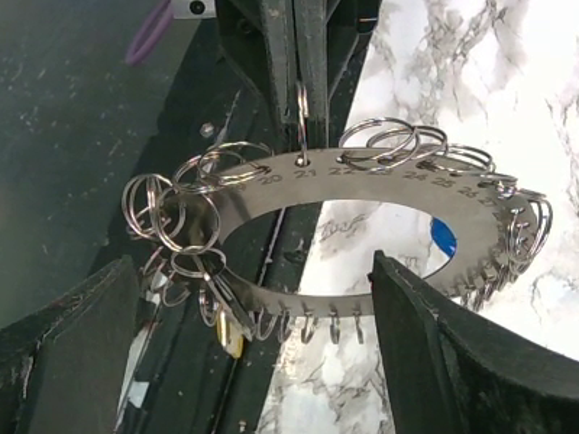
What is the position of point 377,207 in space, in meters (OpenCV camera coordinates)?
(0.062, -0.007, 0.406)

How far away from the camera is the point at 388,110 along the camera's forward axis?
0.44m

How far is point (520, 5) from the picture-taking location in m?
0.47

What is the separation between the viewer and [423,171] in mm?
161

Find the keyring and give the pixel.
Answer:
(388, 187)

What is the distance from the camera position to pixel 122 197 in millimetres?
441

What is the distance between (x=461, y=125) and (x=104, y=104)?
0.975 ft

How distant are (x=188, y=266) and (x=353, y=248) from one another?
0.22 m

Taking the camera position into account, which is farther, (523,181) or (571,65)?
(571,65)

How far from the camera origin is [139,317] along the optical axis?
393mm

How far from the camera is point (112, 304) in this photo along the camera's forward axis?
127 millimetres

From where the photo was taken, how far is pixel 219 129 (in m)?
0.46

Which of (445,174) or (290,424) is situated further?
(290,424)

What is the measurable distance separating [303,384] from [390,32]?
0.30 m

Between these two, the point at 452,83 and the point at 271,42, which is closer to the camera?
the point at 271,42

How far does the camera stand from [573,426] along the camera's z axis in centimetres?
5.1

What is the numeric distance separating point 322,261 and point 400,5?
9.72 inches

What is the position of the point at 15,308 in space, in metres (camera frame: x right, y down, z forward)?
(-0.201, 0.067, 0.413)
